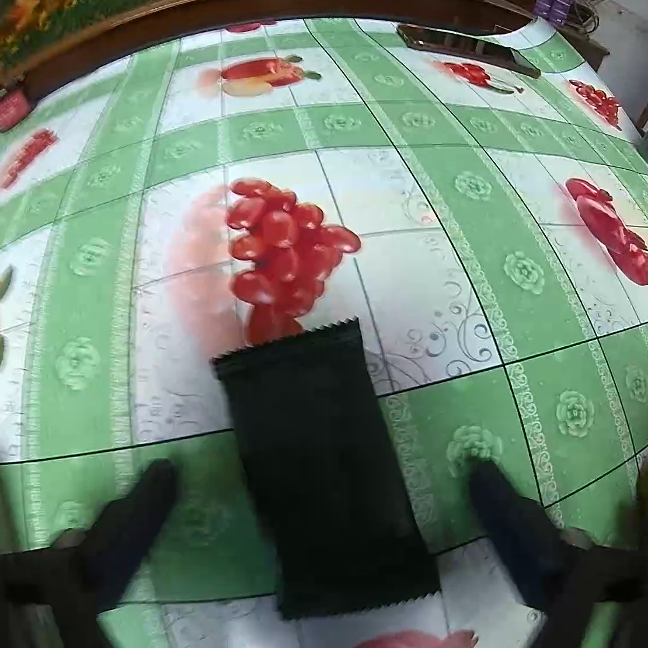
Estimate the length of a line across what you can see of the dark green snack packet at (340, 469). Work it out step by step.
True size: about 4.7 cm
Edges: (251, 494), (396, 455)
Apparent size = sqrt((396 - 251)^2 + (494 - 455)^2) = 150 px
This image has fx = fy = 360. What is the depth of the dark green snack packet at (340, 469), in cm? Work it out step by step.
Distance = focal length * true size / apparent size = 360 * 4.7 / 150 = 11.3 cm
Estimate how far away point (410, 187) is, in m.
0.163
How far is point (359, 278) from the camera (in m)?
0.140
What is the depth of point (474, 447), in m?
0.116
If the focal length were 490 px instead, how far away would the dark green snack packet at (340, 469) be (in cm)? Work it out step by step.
Distance = focal length * true size / apparent size = 490 * 4.7 / 150 = 15.4 cm
